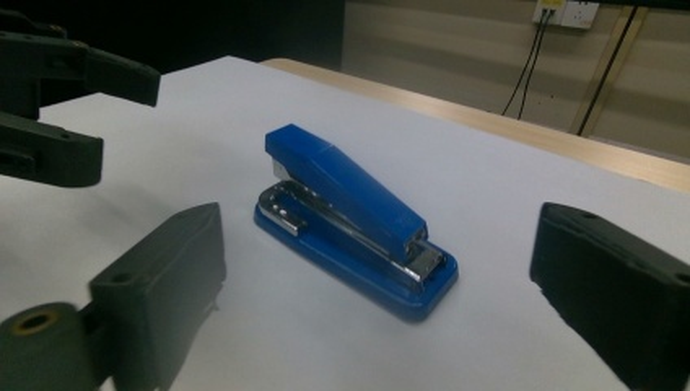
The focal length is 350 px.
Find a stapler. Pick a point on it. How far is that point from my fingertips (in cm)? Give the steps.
Where the fingertips would meet: at (372, 222), depth ≈ 11.2 cm
Stapler: at (350, 220), depth ≈ 19.5 cm
Forward = object depth - fingertip depth = 19.5 - 11.2 = 8.3 cm
Right of the fingertips ≈ -0.5 cm
Down from the fingertips ≈ 0.5 cm
Straight-line distance = √(forward² + right² + down²) = √(8.3² + (-0.5)² + 0.5²) = 8.3 cm
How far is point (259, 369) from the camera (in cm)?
16.1
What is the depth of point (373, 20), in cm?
147.7
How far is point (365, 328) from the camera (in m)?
0.177
